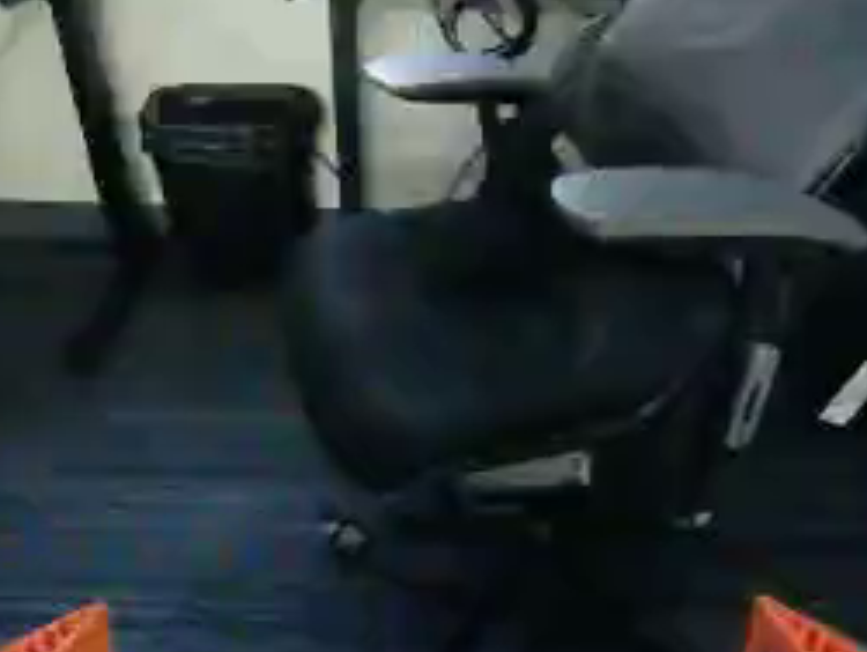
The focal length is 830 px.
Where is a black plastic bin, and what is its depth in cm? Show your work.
Pixel: (230, 185)
Opposite edges: (230, 84), (230, 282)
Size in pixels = 282 − 84 = 198 px
Real size ≈ 43.2 cm
Depth = focal length × real size / size in pixels = 830 × 43.2 / 198 = 181.1 cm
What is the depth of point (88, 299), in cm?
191.7
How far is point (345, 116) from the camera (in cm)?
182.0
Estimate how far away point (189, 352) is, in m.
1.765
